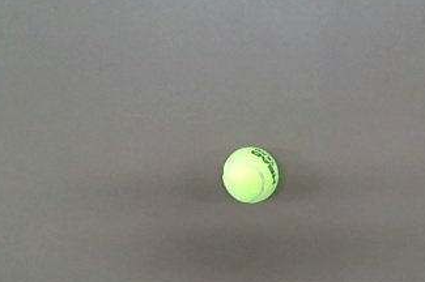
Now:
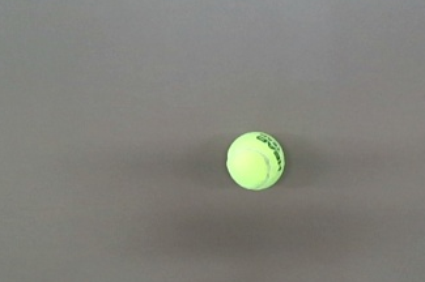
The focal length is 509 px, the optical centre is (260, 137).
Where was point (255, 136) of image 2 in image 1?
[250, 151]
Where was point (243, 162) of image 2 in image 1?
[239, 176]
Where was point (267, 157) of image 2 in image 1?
[262, 171]
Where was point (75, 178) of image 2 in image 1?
[75, 194]
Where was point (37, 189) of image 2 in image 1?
[38, 205]
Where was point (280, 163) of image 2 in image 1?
[274, 177]
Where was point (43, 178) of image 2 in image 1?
[45, 194]
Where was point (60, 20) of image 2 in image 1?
[62, 41]
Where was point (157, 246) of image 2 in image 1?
[156, 260]
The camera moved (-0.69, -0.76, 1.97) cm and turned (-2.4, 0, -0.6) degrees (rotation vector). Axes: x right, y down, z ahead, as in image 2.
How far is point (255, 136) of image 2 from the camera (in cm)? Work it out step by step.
Same point in image 1: (250, 151)
Lens distortion: small
Corrected for the turn = (250, 151) rotated by (2.4, 0, 0.6) degrees = (250, 130)
Disparity in y = 130 - 136 = -6 px, too small to triangulate
Depth: about 57.7 cm
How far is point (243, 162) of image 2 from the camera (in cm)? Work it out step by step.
Same point in image 1: (239, 176)
Lens distortion: small
Corrected for the turn = (239, 176) rotated by (2.4, 0, 0.6) degrees = (239, 154)
Disparity in y = 154 - 162 = -8 px, too small to triangulate
Depth: about 56.5 cm
